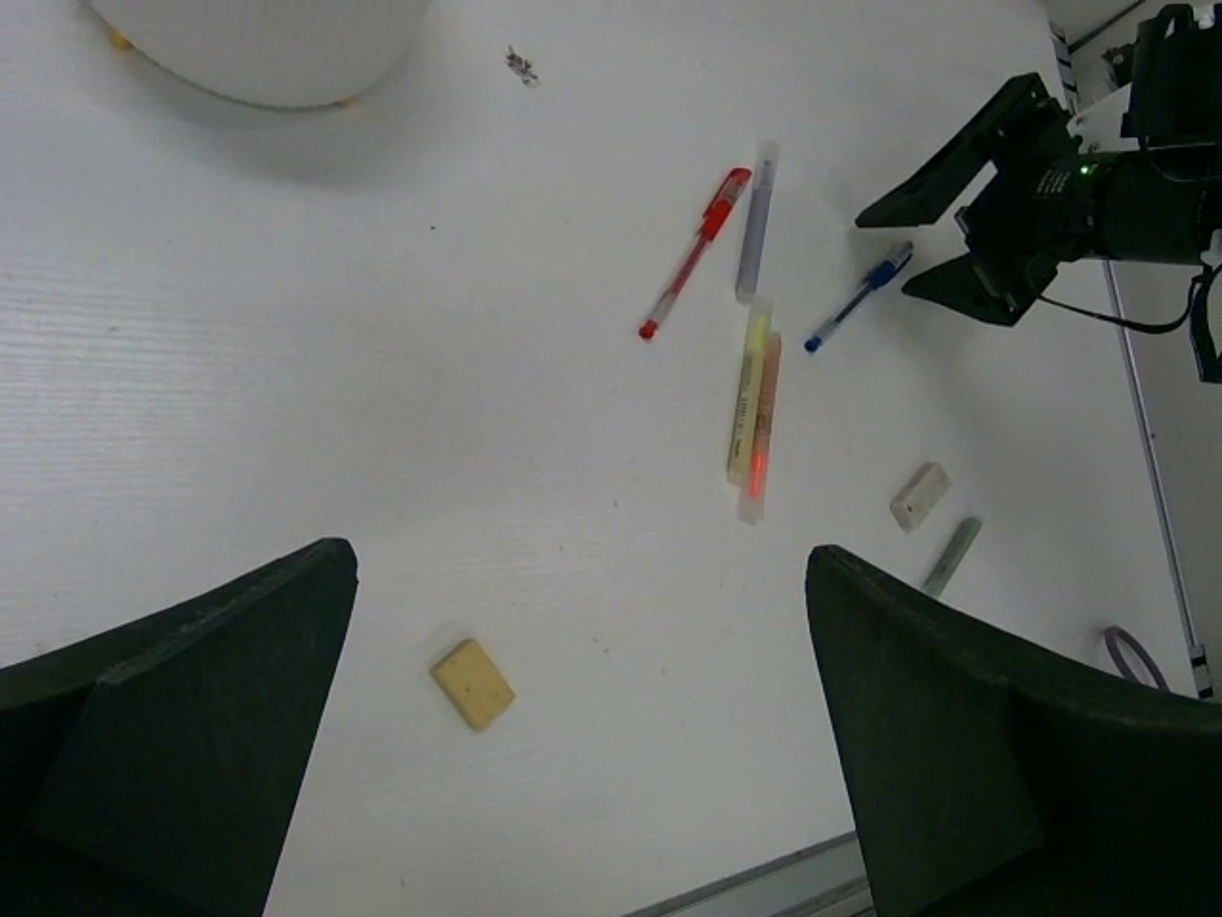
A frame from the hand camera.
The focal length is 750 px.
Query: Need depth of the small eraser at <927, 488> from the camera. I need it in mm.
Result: Around 501 mm.
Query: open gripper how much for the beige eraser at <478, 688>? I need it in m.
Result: Around 0.023 m.
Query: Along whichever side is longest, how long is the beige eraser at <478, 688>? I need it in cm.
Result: Around 3.5 cm.
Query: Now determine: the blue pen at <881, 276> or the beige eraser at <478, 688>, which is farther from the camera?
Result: The blue pen.
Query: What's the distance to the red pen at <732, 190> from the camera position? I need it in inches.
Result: Around 18.2 in.
